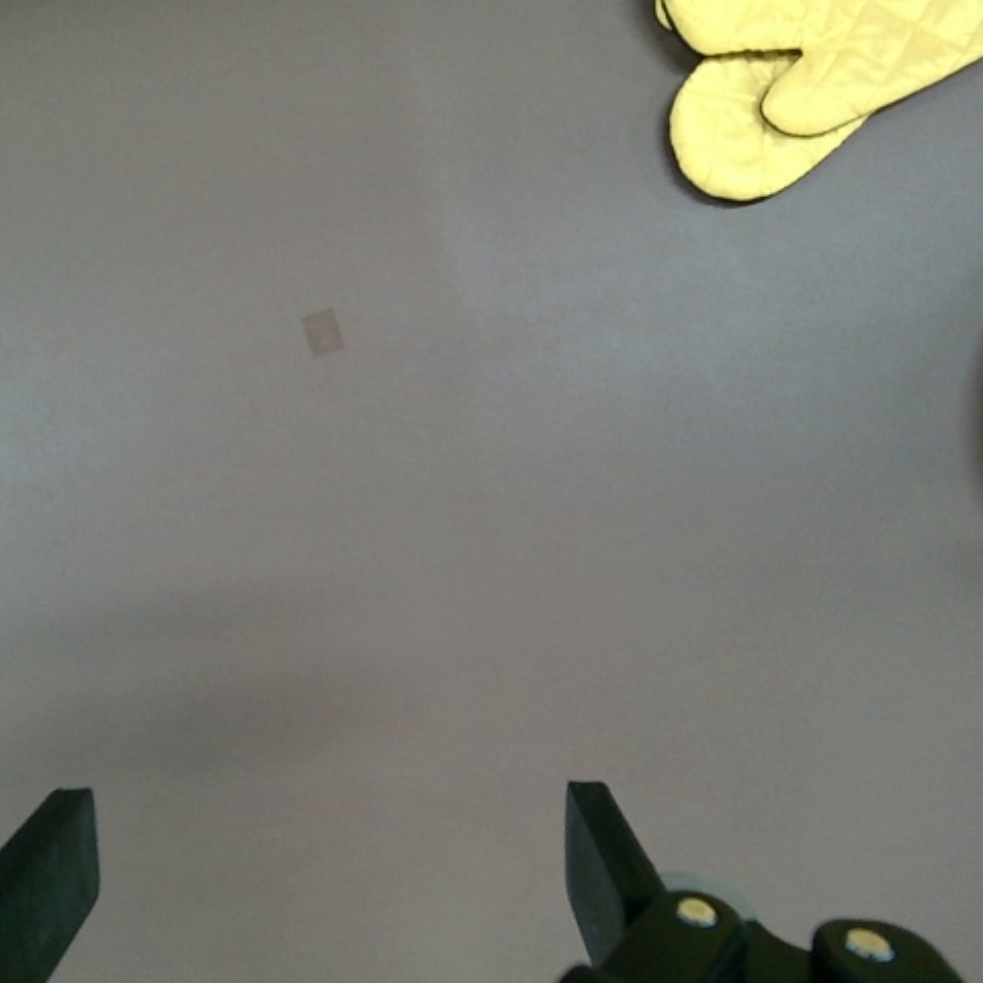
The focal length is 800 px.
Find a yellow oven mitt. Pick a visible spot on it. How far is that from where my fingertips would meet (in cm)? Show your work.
Where the fingertips would meet: pixel (335, 800), depth ≈ 16.4 cm
Yellow oven mitt: pixel (732, 152), depth ≈ 52.2 cm
Forward = object depth − fingertip depth = 52.2 − 16.4 = 35.8 cm
Right of the fingertips ≈ 24.0 cm
Down from the fingertips ≈ -29.3 cm
Distance = √(forward² + right² + down²) = √(35.8² + 24.0² + (-29.3)²) = 52.1 cm
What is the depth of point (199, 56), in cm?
54.7
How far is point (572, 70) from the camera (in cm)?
53.6
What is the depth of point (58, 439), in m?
0.57
